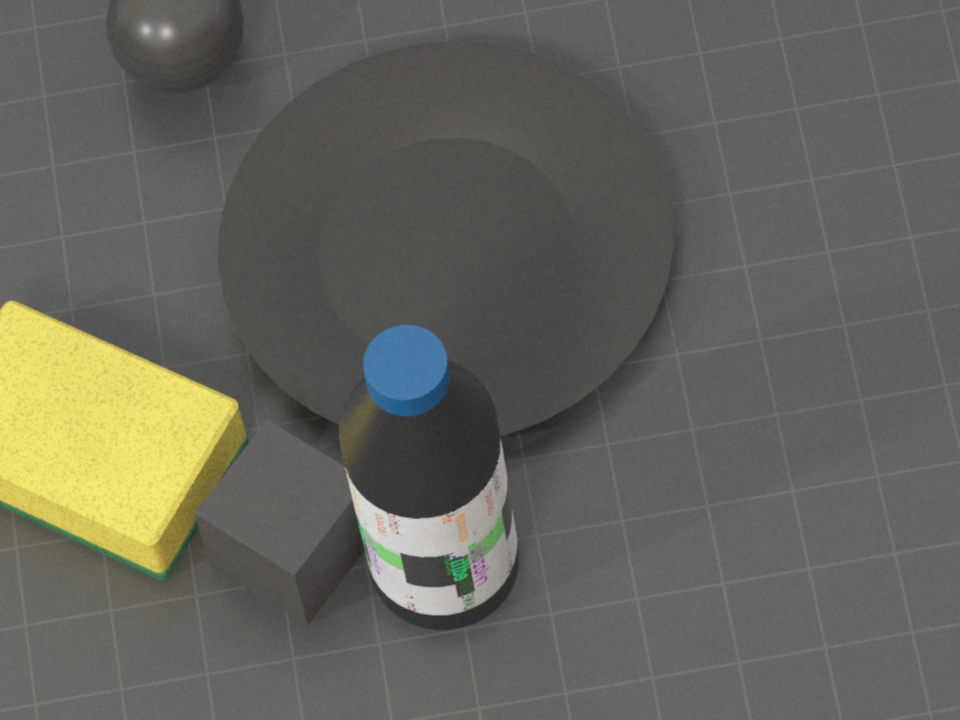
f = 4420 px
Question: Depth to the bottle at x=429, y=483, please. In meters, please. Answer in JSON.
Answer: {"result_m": 1.61}

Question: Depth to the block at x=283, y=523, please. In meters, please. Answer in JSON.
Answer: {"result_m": 1.69}

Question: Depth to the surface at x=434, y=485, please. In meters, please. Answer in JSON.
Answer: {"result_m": 1.61}

